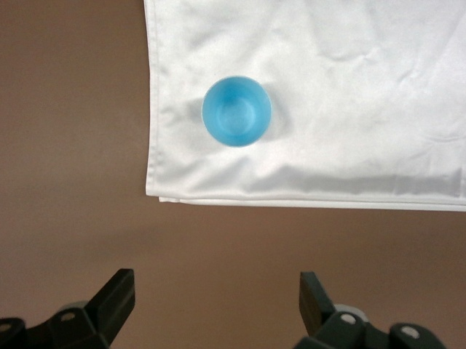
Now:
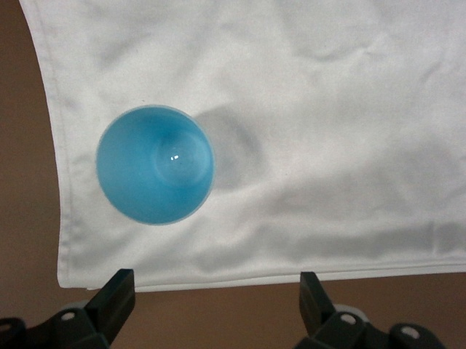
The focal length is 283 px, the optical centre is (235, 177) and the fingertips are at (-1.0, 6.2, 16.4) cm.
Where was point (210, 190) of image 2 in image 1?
[255, 139]
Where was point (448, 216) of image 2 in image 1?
[406, 172]
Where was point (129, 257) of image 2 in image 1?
[195, 178]
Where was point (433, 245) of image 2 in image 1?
[393, 189]
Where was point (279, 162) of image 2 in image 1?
[301, 125]
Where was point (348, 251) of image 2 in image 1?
[339, 188]
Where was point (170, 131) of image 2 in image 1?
[231, 97]
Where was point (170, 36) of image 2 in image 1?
[237, 33]
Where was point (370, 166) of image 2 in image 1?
[359, 134]
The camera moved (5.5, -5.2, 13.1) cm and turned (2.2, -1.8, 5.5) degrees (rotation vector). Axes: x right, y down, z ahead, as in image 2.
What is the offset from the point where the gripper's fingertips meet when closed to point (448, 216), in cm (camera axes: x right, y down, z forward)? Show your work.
Same point in image 1: (406, 172)
Lens distortion: small
Corrected for the turn = (406, 172) rotated by (-2.2, 1.8, -5.5) degrees = (417, 166)
Parallax in y = 166 − 216 = -50 px
Pixels from centre = 166 − 177 = -11 px
Depth = (focal length × move down − pixels from centre × move ahead) ÷ parallax = (283 × (-5.2) − (-11) × 13.1) ÷ (-50) = (-1471.6 − (-144.1)) ÷ (-50) = -1327.5 ÷ (-50) = 26.6 cm
Right of the camera ≈ 20.3 cm
Down from the camera ≈ 3.7 cm
From the fingertips = (right, down, depth) − fingertips = (20.3, 3.7, 26.6) − (-1.0, 6.2, 16.4) = (21.3, -2.5, 10.2) cm
Between the fingers? no
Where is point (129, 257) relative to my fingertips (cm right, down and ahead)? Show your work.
Same point in image 1: (195, 178)
Lens distortion: small
Corrected for the turn = (195, 178) rotated by (-2.2, 1.8, -5.5) degrees = (205, 192)
Parallax in x = 205 − 129 = 76 px
Pixels from centre = 205 − 235 = -30 px
Depth = (focal length × move right − pixels from centre × move ahead) ÷ parallax = (283 × 5.5 − (-30) × 13.1) ÷ 76 = (1556.5 − (-393)) ÷ 76 = 1949.5 ÷ 76 = 25.7 cm
Right of the camera = (x − centre x) × depth ÷ focal length = (129 − 235) × 25.7 ÷ 283 = -9.6 cm
Down from the camera = (y − centre y) × depth ÷ focal length = (257 − 177) × 25.7 ÷ 283 = 7.3 cm
From the fingertips = (right, down, depth) − fingertips = (-9.6, 7.3, 25.7) − (-1.0, 6.2, 16.4) = (-8.6, 1.1, 9.3) cm
Between the fingers? no
